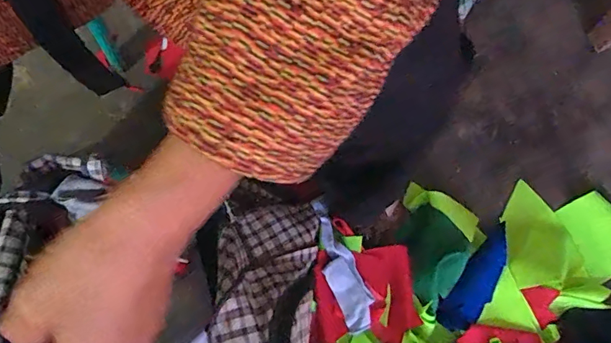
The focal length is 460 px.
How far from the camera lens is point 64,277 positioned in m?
0.197

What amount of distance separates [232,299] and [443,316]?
300 mm

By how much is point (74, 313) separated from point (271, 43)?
0.475ft

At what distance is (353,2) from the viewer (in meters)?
0.196

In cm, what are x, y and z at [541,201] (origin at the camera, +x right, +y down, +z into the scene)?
(34.1, 4.3, 66.6)

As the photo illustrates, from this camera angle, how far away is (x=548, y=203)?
67.0 cm

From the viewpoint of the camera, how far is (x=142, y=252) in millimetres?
202

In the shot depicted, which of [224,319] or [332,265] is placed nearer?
[224,319]

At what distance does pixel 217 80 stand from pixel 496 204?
1.851 ft

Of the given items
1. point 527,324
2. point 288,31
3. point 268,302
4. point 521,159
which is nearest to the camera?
point 288,31

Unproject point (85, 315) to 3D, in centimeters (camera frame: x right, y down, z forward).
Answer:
(-9.6, 6.3, 20.0)

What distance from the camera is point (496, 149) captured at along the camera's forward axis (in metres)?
0.705

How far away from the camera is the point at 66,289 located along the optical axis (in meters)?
0.197

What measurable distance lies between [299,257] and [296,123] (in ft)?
1.248

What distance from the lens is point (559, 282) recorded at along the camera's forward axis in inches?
23.51

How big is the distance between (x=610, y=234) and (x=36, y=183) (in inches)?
29.24

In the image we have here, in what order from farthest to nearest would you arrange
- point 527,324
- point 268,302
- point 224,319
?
point 527,324, point 268,302, point 224,319

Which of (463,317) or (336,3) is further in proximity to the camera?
(463,317)

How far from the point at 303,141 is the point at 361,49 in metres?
0.048

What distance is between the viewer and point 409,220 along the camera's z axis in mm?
640

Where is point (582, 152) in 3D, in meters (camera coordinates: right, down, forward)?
(0.419, -0.029, 0.701)

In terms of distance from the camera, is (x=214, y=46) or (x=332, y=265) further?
(x=332, y=265)

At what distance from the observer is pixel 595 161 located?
69.7 centimetres
